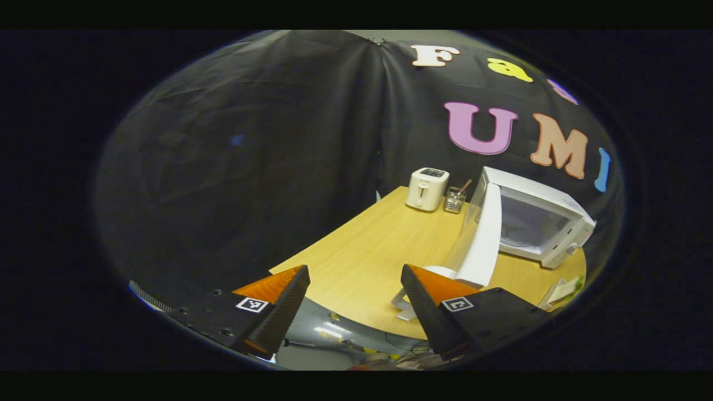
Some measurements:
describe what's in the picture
A two-fingered gripper with orange and black fingers points at a wooden table holding a toaster, a small utensil holder and an open microwave, with colourful letters on a black curtain behind.
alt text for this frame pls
Fisheye view of a gripper facing a wooden table with kitchen appliances in front of a black curtain.
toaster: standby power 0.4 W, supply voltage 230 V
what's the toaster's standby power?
The toaster's standby power is 0.4 W.
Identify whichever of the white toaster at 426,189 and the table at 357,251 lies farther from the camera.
the white toaster
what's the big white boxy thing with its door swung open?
It looks like a microwave oven.
